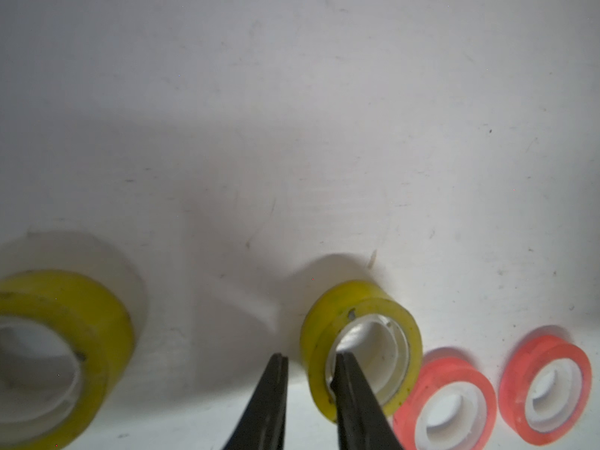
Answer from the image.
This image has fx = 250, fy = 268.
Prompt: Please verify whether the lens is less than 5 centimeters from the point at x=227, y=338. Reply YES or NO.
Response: NO.

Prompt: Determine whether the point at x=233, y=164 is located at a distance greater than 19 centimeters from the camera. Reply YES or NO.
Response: NO.

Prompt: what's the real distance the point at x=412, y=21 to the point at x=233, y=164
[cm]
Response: 8.7

